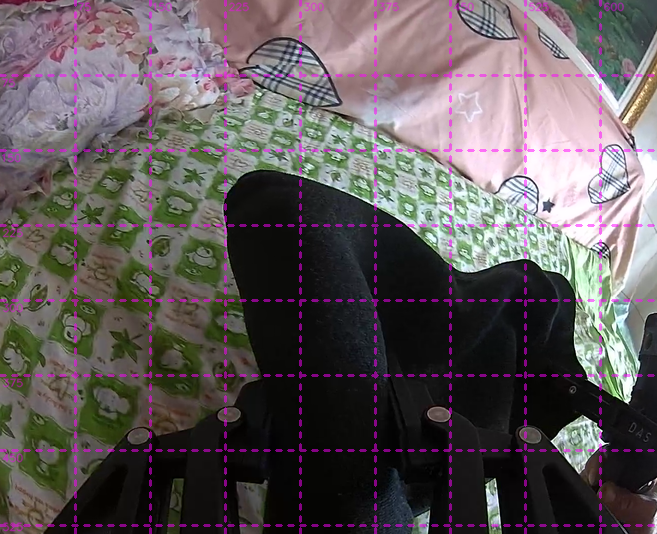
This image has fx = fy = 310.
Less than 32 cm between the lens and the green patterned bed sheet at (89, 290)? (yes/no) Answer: yes
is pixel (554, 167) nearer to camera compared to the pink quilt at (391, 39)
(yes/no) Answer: no
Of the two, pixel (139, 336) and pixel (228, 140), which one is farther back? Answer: pixel (228, 140)
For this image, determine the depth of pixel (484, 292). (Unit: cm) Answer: 14.9 cm
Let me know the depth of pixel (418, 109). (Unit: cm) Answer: 46.3 cm
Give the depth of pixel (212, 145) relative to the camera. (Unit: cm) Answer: 33.8 cm
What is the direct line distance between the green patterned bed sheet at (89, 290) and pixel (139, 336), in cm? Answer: 5.7 cm
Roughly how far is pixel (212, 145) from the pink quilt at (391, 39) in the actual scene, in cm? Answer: 34.0 cm
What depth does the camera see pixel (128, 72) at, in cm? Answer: 25.8 cm
